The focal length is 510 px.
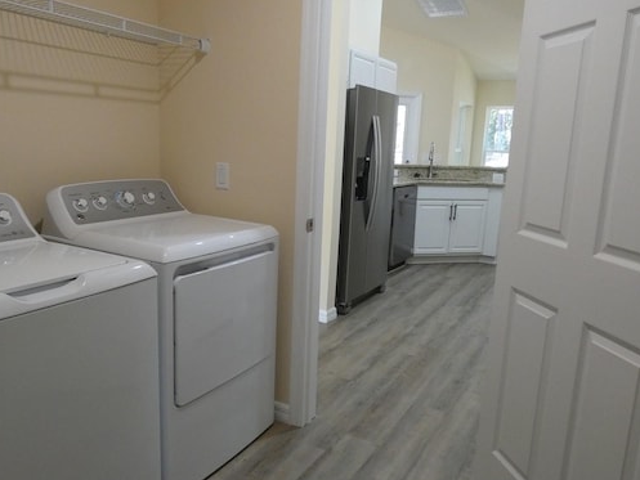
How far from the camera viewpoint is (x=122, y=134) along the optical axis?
7.56ft

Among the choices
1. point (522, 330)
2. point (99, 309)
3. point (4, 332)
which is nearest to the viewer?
point (4, 332)

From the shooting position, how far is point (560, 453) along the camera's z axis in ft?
4.71

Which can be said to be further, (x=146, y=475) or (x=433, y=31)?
(x=433, y=31)

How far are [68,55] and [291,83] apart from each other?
91cm

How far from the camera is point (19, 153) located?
1905mm

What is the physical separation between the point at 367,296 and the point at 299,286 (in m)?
2.14

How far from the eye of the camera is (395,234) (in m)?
4.86

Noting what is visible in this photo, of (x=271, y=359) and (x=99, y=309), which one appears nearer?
(x=99, y=309)

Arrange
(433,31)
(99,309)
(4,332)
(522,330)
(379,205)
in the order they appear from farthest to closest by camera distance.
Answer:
(433,31), (379,205), (522,330), (99,309), (4,332)

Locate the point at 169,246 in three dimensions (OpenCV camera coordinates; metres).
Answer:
(-0.48, 0.02, 1.61)

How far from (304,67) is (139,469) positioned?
1.55 metres

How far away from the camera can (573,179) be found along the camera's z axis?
1.38 meters

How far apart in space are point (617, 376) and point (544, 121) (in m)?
0.72

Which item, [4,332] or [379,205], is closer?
[4,332]

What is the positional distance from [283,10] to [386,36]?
5.58 metres

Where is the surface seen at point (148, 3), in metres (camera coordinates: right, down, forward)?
(-0.79, -1.09, 2.33)

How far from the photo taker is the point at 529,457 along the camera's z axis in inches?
61.4

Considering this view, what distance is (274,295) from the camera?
2130 mm

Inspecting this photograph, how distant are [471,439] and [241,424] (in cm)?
102

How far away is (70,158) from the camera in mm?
2094

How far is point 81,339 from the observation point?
1272 mm

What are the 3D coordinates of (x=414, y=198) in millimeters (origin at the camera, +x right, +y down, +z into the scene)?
(951, -417, 5175)
